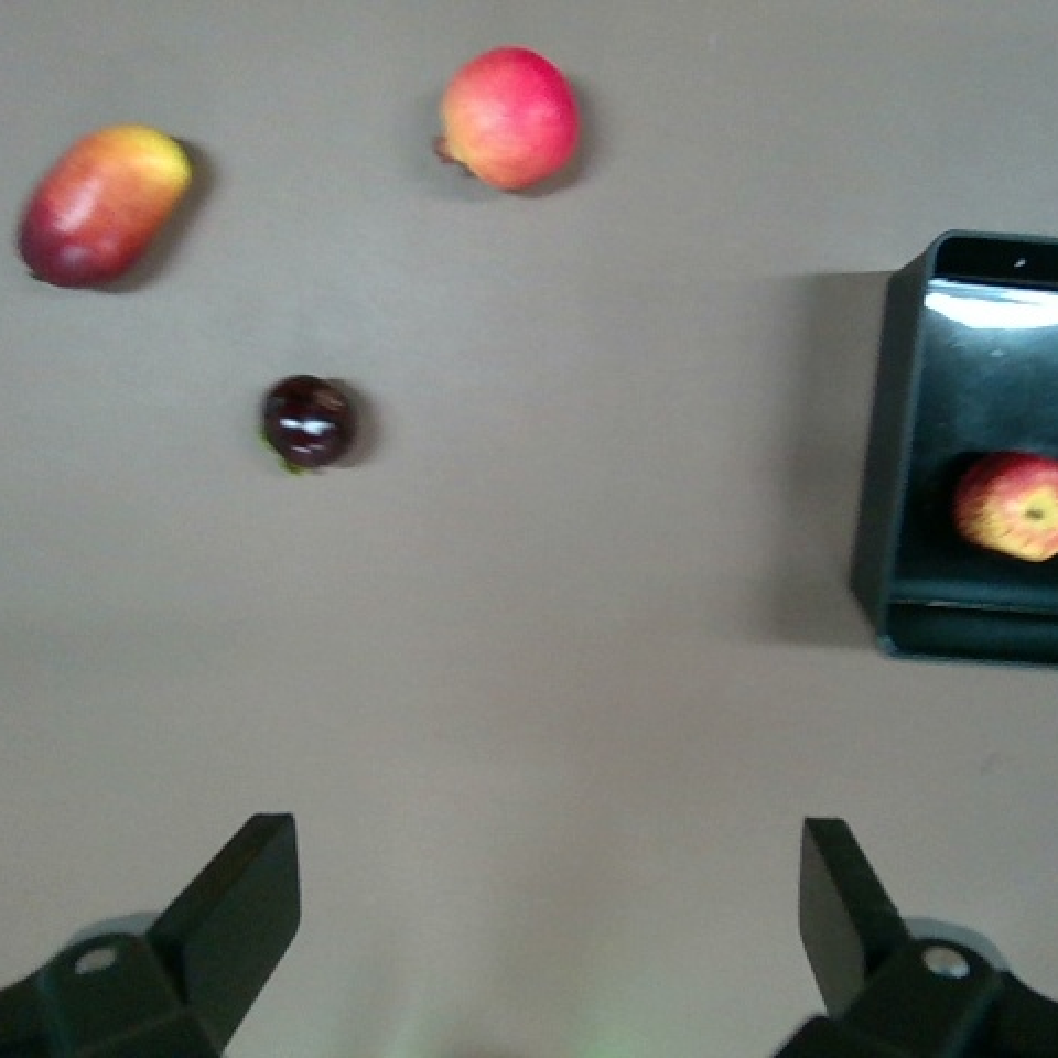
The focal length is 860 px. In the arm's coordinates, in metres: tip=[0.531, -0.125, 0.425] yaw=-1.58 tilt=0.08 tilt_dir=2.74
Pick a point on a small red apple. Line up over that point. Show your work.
Small red apple: pixel (1023, 505)
Going straight down, the gripper lands at: (606, 527)
Error right in the image ~ 0.254 m
Error up in the image ~ 0.019 m
Image right, in the arm's axes = (cos(yaw), sin(yaw)) = (cos(-1.58), sin(-1.58)) = (-0.009, -1.000)
Image up, in the arm's axes = (-sin(yaw), cos(yaw)) = (1.000, -0.009)
Move = error right * image right + error up * image up = 0.254 * (-0.009, -1.000) + 0.019 * (1.000, -0.009) = (0.017, -0.254) m
Goal = tip + move = (0.531, -0.125) + (0.017, -0.254) = (0.548, -0.379) m
Distance to move = sqrt(0.017**2 + (-0.254)**2) = 0.255 m
Lined up already (within 0.02 m)? 0.255 >= 0.02, so no
